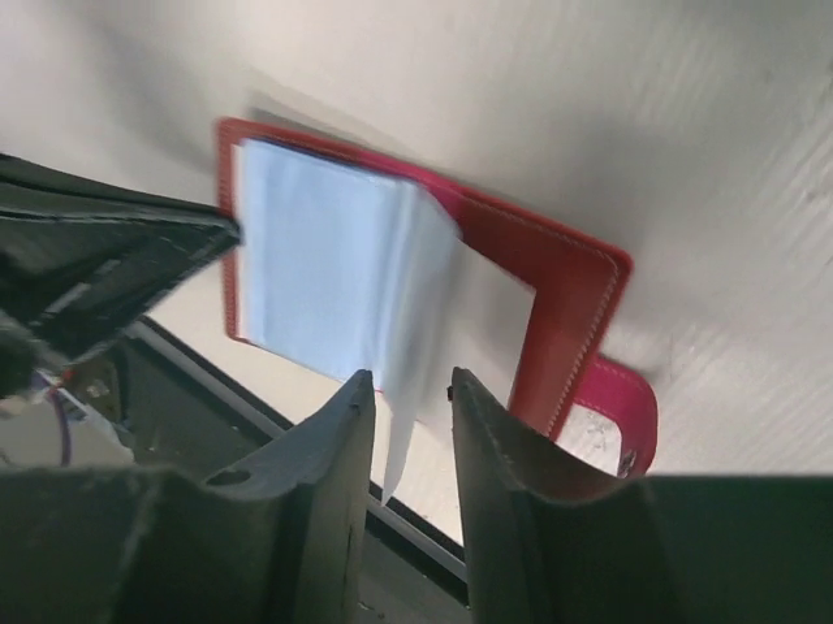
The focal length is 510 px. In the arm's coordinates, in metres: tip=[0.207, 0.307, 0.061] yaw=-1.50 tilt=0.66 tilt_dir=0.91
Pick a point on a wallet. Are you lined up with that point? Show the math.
Wallet: pixel (577, 273)
Spot straight below the gripper: (482, 308)
Error right in the image: about 0.033 m
Error up in the image: about 0.021 m
Image right, in the arm's axes = (cos(yaw), sin(yaw)) = (cos(-1.50), sin(-1.50)) = (0.071, -0.997)
Image up, in the arm's axes = (-sin(yaw), cos(yaw)) = (0.997, 0.071)
Move = error right * image right + error up * image up = 0.033 * (0.071, -0.997) + 0.021 * (0.997, 0.071) = (0.023, -0.031) m
Goal = tip + move = (0.207, 0.307) + (0.023, -0.031) = (0.230, 0.276) m
Distance to move = sqrt(0.023^2 + (-0.031)^2) = 0.039 m
Lined up (within 0.02 m)? 0.039 >= 0.02, so no
